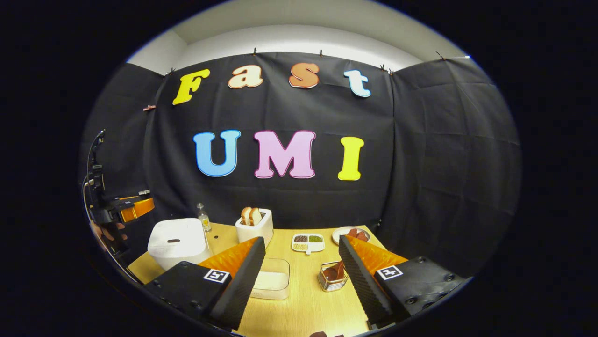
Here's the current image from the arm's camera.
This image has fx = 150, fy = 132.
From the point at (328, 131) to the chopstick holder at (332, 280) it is eighty-five centimetres.
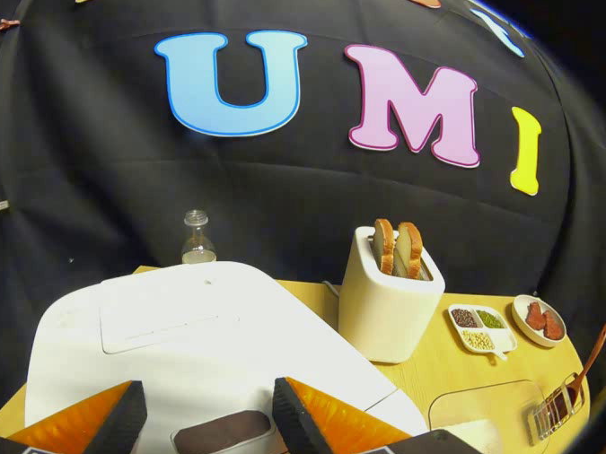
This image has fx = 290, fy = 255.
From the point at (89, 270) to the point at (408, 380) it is eighty-two centimetres.
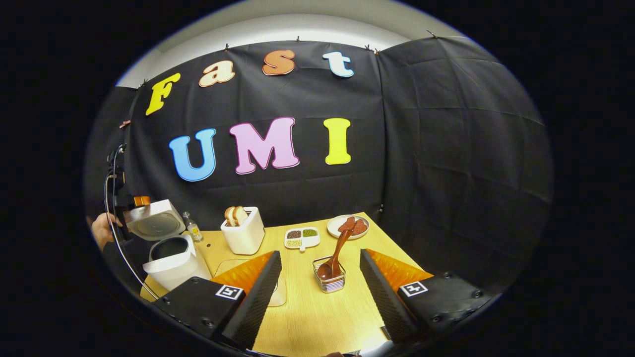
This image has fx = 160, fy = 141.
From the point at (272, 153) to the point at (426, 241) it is one hundred eight centimetres.
